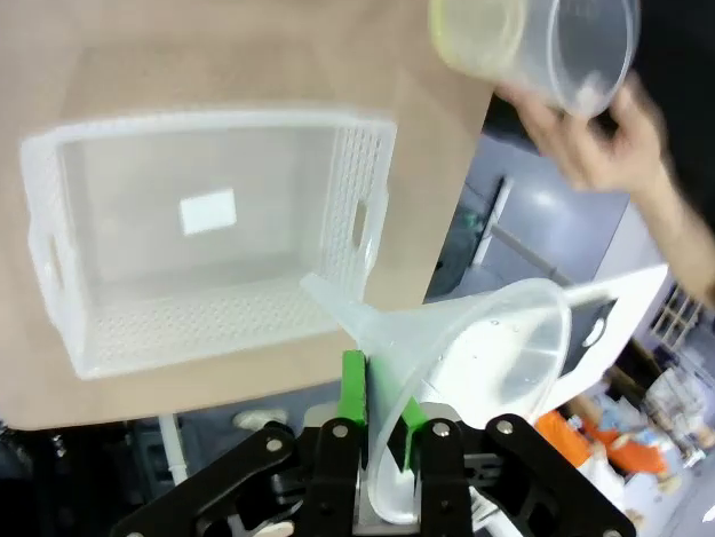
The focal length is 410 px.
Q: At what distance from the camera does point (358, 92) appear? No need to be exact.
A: ~38 centimetres
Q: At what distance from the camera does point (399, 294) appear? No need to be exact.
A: ~57 centimetres
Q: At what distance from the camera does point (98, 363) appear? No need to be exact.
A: ~32 centimetres
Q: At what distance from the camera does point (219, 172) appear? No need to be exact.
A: ~36 centimetres
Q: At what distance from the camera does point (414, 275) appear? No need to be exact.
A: ~57 centimetres
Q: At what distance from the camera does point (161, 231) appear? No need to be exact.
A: ~36 centimetres
